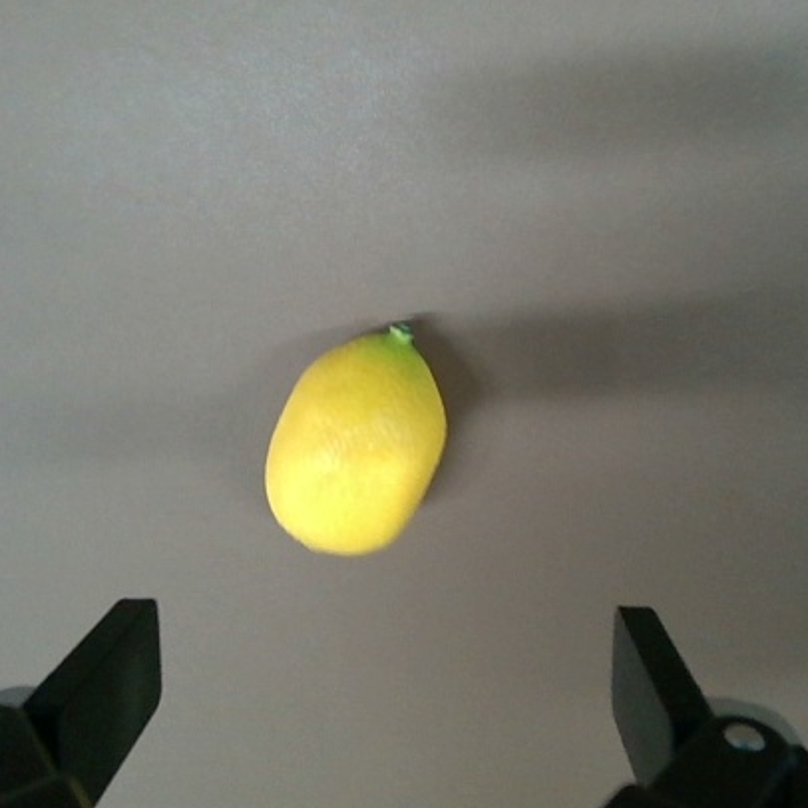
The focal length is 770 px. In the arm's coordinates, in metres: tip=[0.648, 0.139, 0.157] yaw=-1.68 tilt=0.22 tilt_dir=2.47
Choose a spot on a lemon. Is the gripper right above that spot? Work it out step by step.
Lemon: pixel (361, 432)
Going straight down, the gripper lands at: (450, 417)
Offset right in the image ≈ -0.029 m
Offset up in the image ≈ 0.003 m
Image right, in the arm's axes = (cos(yaw), sin(yaw)) = (cos(-1.68), sin(-1.68)) = (-0.109, -0.994)
Image up, in the arm's axes = (-sin(yaw), cos(yaw)) = (0.994, -0.109)
Move = offset right × image right + offset up × image up = -0.029 × (-0.109, -0.994) + 0.003 × (0.994, -0.109) = (0.006, 0.028) m
Target = tip + move = (0.648, 0.139) + (0.006, 0.028) = (0.654, 0.167) m
Length of the move = √(0.006² + 0.028²) = 0.029 m
Lined up (within 0.02 m)? 0.029 ≥ 0.02, so no
